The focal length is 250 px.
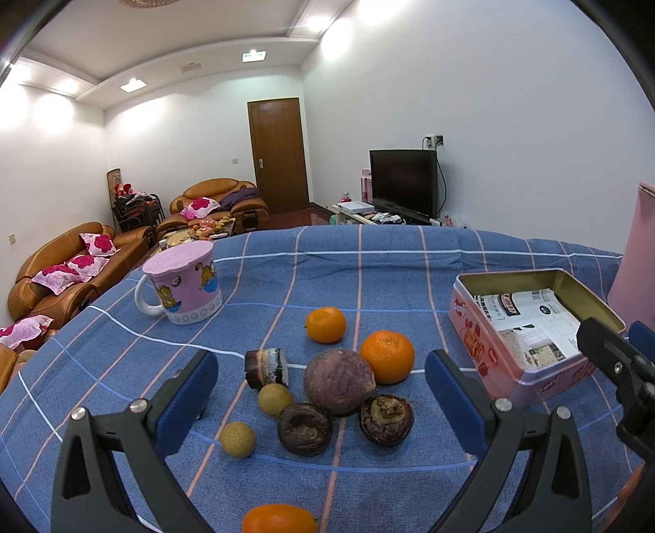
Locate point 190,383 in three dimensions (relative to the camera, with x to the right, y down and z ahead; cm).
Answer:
(-4.8, 3.8, 7.8)

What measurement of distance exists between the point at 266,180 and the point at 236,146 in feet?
2.638

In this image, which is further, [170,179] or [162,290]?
[170,179]

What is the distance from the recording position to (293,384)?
200mm

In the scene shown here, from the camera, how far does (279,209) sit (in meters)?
4.328

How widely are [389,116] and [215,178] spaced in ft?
9.261

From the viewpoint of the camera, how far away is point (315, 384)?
15.4 centimetres

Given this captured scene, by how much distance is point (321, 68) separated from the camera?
2.605 meters

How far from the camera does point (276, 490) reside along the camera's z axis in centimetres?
11.5

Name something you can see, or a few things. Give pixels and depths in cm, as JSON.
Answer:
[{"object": "pink cartoon mug", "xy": [184, 283], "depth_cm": 26.7}, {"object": "purple round fruit", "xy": [339, 380], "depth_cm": 15.3}]

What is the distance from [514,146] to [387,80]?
133.3 centimetres

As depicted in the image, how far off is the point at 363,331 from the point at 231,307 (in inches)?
6.83

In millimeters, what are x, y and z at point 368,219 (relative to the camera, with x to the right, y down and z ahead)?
(373, -470, 1880)

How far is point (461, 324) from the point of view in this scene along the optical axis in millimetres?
225

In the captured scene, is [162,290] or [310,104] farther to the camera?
[310,104]

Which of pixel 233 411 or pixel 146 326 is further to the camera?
pixel 146 326

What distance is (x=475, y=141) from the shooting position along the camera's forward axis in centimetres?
108.0

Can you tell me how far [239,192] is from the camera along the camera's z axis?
335.7cm
